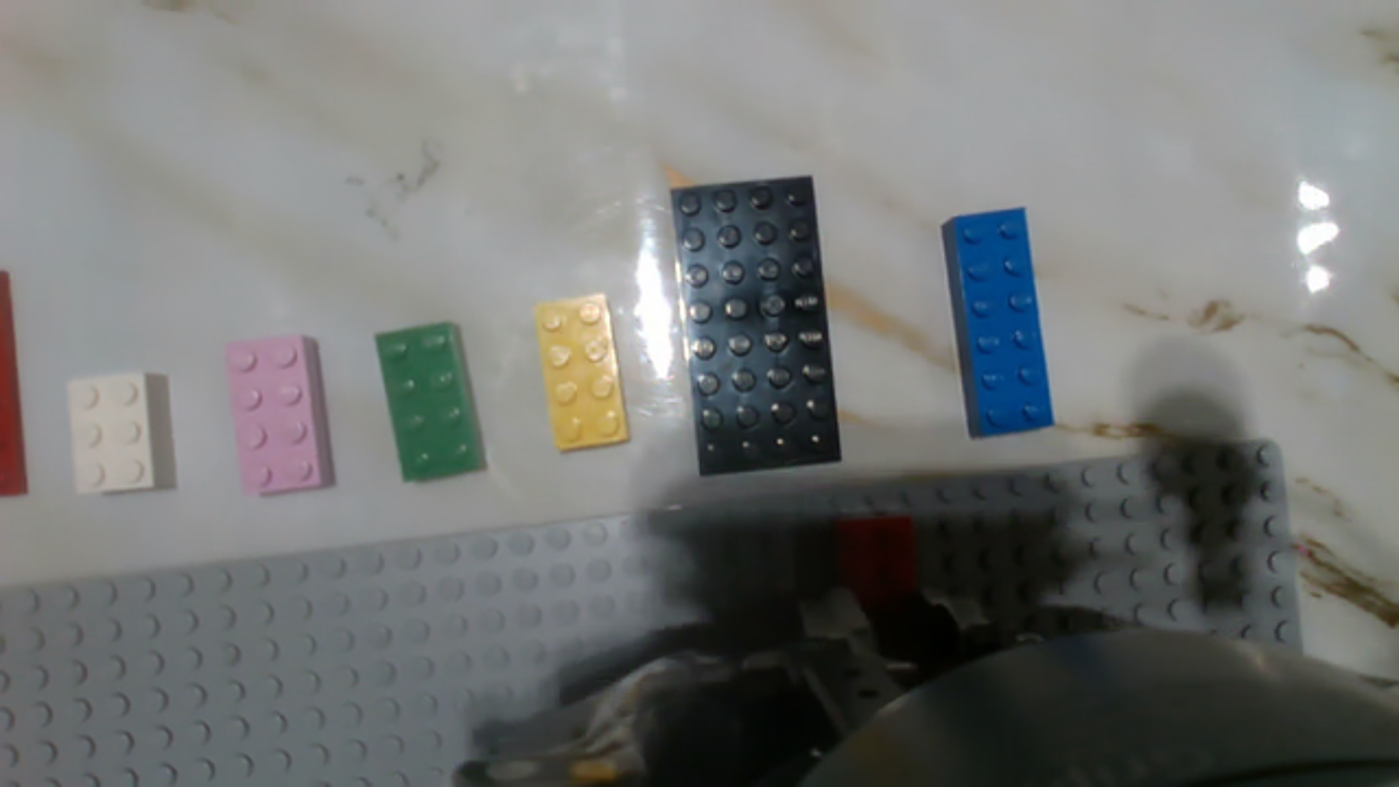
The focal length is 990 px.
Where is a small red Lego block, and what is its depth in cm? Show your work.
Location: (877, 547)
Edge pixels: (874, 516), (880, 604)
Apparent size = sqrt((880 - 874)**2 + (604 - 516)**2) = 88 px
Physical size ~ 1.9 cm
Distance from the camera = focal length * physical size / apparent size = 990 * 1.9 / 88 = 21.4 cm
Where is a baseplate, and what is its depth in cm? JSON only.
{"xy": [313, 667], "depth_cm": 21.4}
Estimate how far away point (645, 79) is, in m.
0.222
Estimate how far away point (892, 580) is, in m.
0.218
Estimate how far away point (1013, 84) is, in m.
0.226
